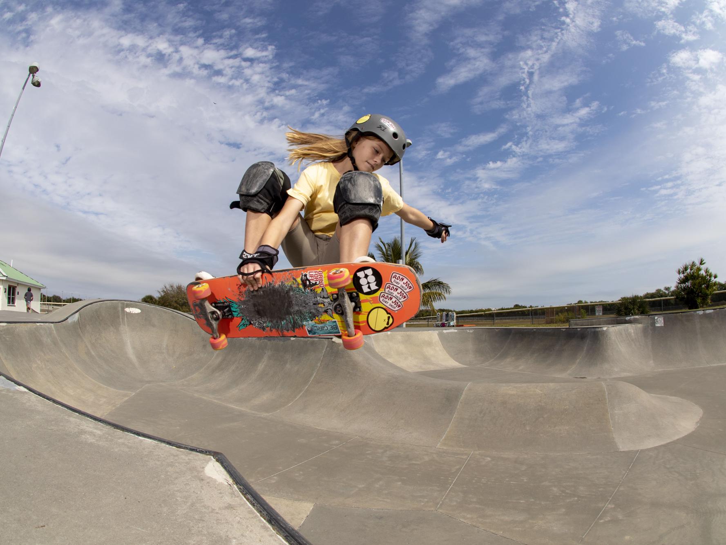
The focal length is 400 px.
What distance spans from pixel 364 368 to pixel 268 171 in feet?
12.6

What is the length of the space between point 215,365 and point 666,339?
1001cm

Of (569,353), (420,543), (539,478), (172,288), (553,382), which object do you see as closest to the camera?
(420,543)

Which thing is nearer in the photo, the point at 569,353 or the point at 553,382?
the point at 553,382

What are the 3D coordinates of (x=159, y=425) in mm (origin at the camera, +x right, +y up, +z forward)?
(-2675, -1996, 5193)

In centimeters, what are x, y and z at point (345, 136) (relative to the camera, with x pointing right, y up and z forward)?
(-16, 119, 351)

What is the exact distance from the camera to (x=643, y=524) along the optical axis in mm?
2787

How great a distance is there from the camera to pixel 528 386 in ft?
16.2

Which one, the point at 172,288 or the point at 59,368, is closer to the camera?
the point at 59,368

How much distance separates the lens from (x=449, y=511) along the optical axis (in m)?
3.11

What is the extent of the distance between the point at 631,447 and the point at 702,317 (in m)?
6.95

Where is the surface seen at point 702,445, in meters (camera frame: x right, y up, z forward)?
(3.36, -1.71, 4.02)

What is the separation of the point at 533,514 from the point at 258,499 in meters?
2.43

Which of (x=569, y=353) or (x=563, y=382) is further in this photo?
(x=569, y=353)

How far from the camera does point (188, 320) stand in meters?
9.46

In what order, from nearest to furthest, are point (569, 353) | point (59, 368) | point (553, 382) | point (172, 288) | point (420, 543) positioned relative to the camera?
point (420, 543)
point (553, 382)
point (59, 368)
point (569, 353)
point (172, 288)

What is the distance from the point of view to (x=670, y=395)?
20.2 feet

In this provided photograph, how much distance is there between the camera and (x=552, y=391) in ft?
15.6

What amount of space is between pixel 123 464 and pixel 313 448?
3122mm

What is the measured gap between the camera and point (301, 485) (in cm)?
358

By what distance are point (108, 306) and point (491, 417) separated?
26.5 feet

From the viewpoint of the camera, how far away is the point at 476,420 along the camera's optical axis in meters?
4.67

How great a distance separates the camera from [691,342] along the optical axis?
8.88 metres
